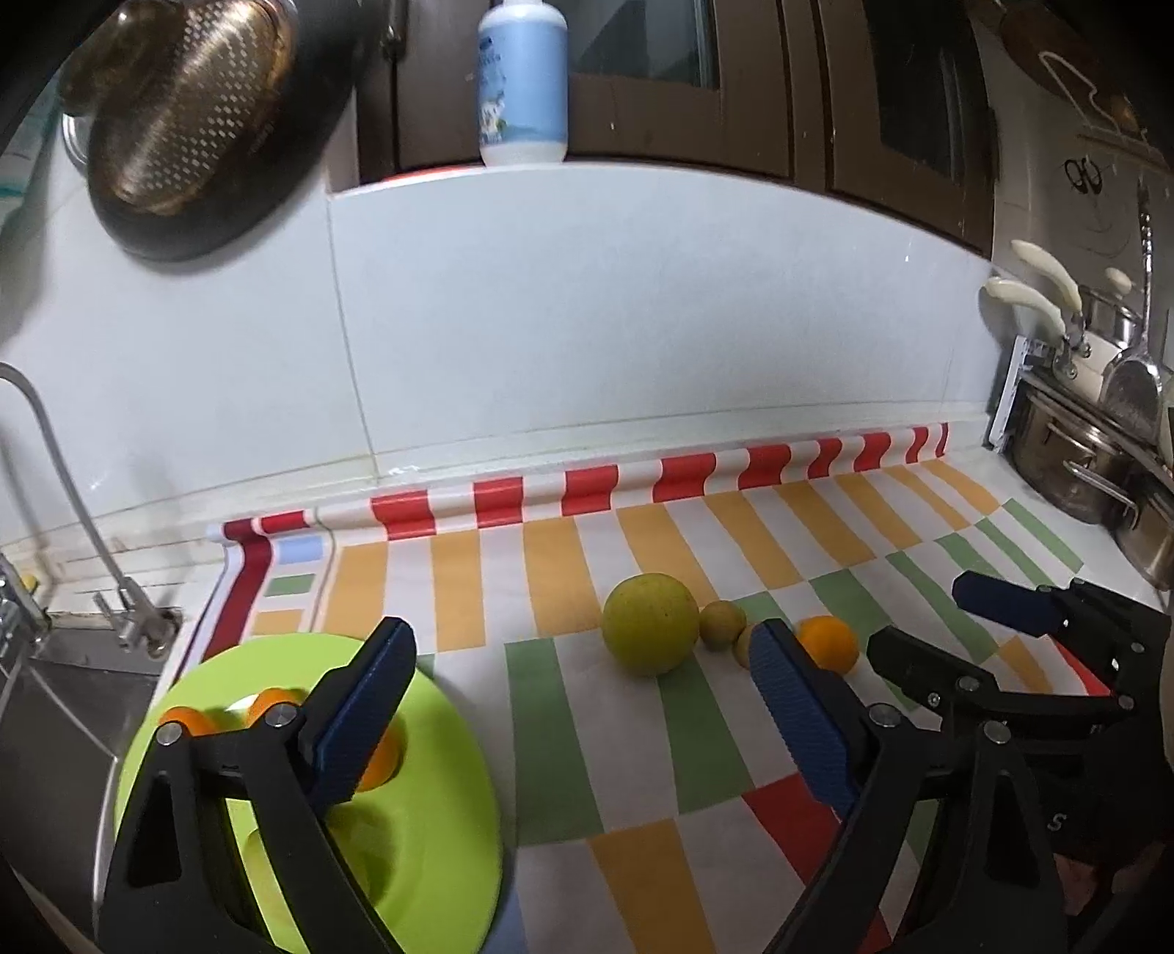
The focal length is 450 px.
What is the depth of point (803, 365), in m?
0.334
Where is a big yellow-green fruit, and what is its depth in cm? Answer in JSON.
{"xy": [650, 614], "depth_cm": 20.3}
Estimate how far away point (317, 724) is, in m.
0.067
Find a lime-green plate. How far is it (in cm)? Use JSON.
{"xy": [425, 836], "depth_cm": 13.6}
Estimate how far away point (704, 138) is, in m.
0.274
